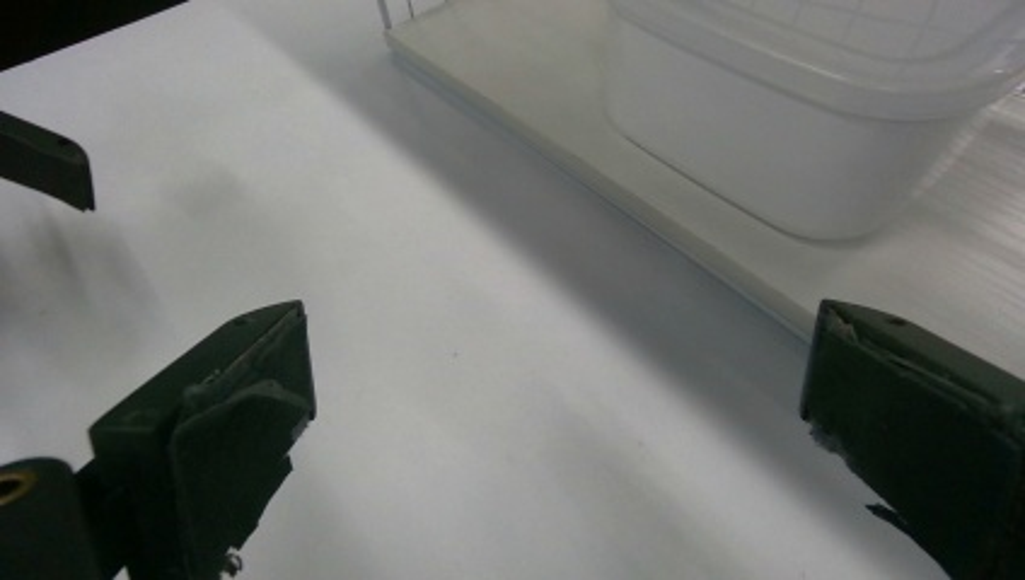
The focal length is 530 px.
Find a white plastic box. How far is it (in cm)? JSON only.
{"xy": [801, 100], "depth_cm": 14.3}
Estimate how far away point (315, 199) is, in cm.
24.0
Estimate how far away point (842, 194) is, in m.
0.159
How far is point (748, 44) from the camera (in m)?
0.144
